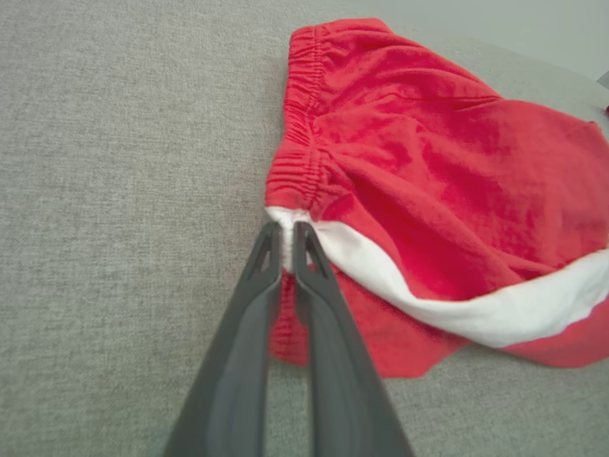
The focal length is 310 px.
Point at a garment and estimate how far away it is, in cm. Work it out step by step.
Position in the image: (447, 181)
Edge pixels: (328, 24), (572, 366)
Size in the image = sqrt((572 - 328)^2 + (366 - 24)^2) = 420 px
Actual size ≈ 22.7 cm
Distance from the camera = focal length * actual size / size in the image = 310 * 22.7 / 420 = 16.8 cm
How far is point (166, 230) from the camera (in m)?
0.125
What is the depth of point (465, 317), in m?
0.115
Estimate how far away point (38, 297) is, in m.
0.102
